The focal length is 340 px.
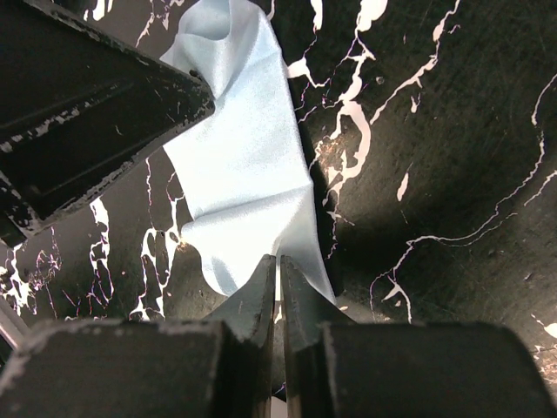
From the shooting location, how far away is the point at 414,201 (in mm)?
121

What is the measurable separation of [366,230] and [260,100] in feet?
0.216

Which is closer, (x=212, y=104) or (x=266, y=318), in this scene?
(x=266, y=318)

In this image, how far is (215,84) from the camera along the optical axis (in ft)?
0.460

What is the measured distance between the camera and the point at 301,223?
138mm

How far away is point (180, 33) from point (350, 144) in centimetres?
8.7

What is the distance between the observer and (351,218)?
0.134 metres

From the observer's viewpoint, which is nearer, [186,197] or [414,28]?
[414,28]

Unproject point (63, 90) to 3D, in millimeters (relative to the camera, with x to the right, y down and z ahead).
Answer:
(-63, -35, 97)

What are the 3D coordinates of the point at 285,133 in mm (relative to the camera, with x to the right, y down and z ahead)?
(2, -31, 134)

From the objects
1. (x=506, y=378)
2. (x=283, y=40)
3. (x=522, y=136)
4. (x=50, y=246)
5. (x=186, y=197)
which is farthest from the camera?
(x=50, y=246)

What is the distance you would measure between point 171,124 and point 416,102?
8.7 cm

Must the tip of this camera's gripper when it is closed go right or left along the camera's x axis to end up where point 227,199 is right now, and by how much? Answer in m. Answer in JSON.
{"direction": "left", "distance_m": 0.023}

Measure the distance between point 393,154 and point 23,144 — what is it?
0.368 feet

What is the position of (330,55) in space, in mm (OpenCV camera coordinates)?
(17, -56, 122)

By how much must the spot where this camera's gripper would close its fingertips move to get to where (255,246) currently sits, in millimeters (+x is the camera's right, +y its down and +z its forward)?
(-10, -5, 1)

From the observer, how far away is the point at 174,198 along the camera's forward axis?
176 millimetres

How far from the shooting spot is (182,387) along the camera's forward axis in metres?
0.030

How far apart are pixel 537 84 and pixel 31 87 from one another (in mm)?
141

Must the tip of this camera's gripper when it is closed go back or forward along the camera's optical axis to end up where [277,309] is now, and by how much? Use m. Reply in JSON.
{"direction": "back", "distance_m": 0.064}

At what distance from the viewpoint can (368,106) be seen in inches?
4.72

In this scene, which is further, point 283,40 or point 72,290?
point 72,290

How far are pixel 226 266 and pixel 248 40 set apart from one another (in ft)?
0.324

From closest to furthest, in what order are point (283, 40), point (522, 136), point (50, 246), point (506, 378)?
point (506, 378) → point (522, 136) → point (283, 40) → point (50, 246)

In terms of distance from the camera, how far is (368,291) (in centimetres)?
13.8

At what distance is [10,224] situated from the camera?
88mm

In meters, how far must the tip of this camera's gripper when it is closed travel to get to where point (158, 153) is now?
0.082
